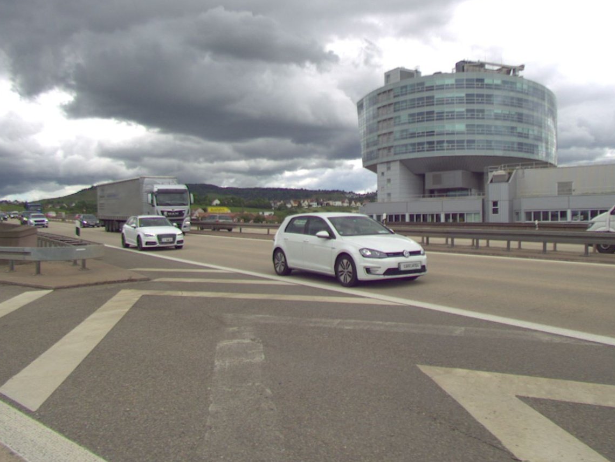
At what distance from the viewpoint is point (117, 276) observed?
14.5 meters

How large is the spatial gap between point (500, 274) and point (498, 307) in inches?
185

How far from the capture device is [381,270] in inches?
450

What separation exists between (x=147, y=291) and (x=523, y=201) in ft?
228

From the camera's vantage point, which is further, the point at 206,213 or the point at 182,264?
the point at 206,213

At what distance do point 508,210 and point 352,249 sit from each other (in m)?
67.2

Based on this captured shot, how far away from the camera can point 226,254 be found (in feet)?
75.1

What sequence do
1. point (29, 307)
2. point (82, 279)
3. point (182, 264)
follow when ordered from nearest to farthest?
1. point (29, 307)
2. point (82, 279)
3. point (182, 264)

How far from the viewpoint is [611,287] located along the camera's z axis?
987 cm

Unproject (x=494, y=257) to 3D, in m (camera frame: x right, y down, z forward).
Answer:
(5.79, 0.81, 16.33)

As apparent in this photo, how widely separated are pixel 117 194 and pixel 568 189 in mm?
58409

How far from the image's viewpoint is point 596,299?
865 centimetres

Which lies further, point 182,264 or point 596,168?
point 596,168

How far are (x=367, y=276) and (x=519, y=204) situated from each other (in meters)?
69.0

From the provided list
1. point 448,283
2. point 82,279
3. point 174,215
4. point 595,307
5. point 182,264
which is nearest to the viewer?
point 595,307

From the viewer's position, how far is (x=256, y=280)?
13.1 metres

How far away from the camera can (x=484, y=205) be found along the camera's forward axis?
76.9m

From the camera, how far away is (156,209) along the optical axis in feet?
119

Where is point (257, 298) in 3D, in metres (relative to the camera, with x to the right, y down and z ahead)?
(-0.90, 1.20, 9.95)

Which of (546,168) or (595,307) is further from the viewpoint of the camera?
(546,168)

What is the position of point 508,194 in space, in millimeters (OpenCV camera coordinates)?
(27789, -4927, 72844)

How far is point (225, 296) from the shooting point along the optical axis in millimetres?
10396

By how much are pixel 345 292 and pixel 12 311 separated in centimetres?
600
